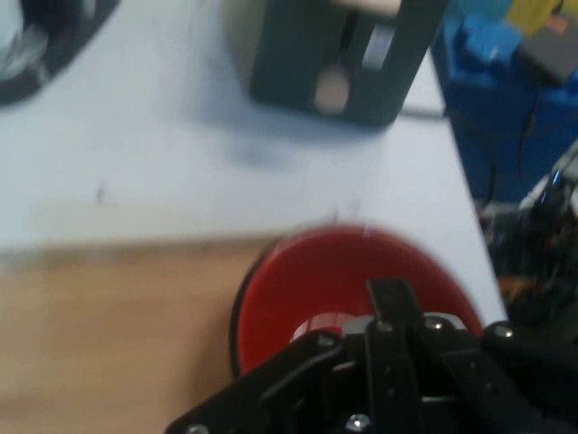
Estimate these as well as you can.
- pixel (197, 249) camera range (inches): 15.4
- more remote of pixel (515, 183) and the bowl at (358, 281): pixel (515, 183)
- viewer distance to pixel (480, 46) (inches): 38.3
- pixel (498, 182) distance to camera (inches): 46.0
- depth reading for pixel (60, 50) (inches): 17.9
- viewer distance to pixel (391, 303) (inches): 6.2
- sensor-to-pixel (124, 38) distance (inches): 19.9
